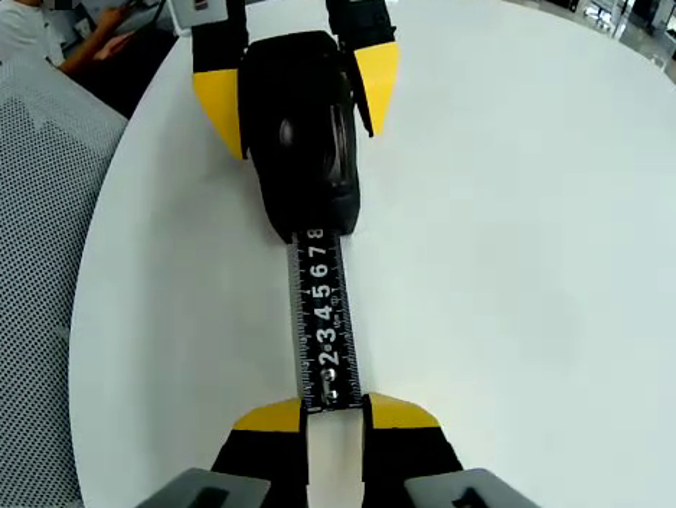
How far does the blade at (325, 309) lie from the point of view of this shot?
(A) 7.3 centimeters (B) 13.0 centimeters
(B)
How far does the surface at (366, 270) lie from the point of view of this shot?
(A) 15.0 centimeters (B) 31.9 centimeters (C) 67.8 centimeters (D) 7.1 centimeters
(A)
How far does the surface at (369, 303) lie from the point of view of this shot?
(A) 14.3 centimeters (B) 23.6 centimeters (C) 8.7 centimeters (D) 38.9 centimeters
(A)
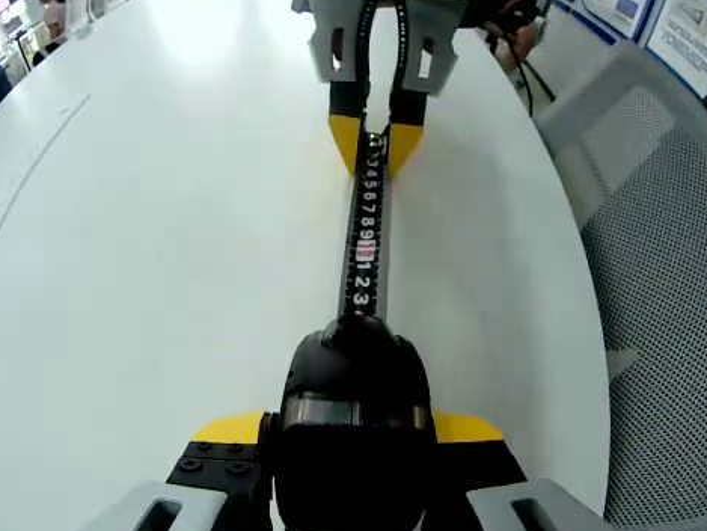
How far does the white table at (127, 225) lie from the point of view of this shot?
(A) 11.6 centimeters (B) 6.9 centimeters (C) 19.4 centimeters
(C)
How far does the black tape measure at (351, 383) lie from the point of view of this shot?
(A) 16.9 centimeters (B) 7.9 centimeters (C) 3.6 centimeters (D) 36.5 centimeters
(B)
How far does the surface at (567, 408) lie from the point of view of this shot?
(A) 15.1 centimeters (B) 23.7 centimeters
(A)
